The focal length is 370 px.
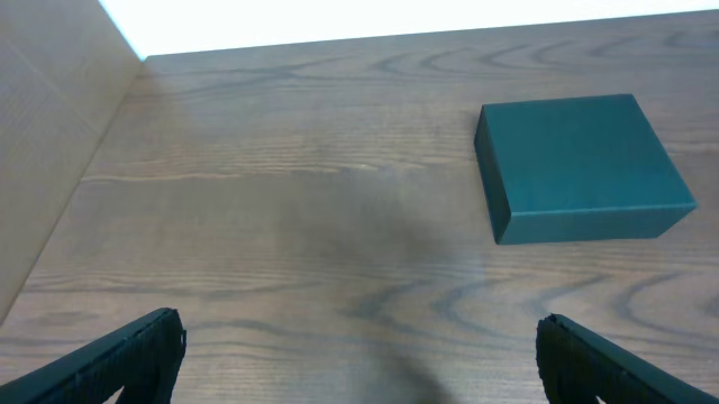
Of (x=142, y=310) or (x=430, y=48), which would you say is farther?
(x=430, y=48)

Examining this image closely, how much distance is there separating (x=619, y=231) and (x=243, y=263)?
49.0cm

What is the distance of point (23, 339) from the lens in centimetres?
47.9

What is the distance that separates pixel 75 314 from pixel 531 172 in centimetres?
62.5

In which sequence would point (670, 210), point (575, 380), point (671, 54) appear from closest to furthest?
point (575, 380), point (670, 210), point (671, 54)

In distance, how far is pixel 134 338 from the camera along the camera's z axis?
0.076 m

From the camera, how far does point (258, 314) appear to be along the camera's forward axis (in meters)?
0.465

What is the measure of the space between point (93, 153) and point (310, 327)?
529mm

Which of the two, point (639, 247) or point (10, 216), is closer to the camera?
point (639, 247)

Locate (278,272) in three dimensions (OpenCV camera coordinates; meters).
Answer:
(-0.113, 0.095, 0.494)

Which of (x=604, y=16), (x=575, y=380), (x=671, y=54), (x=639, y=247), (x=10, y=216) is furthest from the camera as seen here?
(x=604, y=16)

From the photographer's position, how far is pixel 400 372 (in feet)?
1.357

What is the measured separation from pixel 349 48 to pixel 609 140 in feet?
1.647

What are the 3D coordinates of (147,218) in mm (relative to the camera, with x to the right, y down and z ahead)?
(-333, 25, 564)

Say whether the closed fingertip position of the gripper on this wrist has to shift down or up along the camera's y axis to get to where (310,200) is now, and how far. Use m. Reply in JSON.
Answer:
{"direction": "up", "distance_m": 0.037}

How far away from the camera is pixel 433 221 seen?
1.679 feet

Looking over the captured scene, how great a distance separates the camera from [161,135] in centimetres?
66.2

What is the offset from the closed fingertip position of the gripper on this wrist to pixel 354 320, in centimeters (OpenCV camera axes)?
(-0.8, 11.2, 35.5)

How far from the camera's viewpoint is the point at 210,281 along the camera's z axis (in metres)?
0.497

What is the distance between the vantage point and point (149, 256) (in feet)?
1.731

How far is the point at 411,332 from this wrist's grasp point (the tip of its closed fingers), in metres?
0.366

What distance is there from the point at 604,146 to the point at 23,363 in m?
0.783

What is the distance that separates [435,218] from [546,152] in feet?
0.539

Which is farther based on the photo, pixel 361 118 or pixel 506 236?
pixel 361 118

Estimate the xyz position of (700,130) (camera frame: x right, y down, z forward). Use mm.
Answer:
(513, -109, 548)

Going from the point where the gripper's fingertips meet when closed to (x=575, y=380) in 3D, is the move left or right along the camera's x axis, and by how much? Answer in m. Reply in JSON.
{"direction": "right", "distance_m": 0.049}

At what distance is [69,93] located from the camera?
1.982 ft
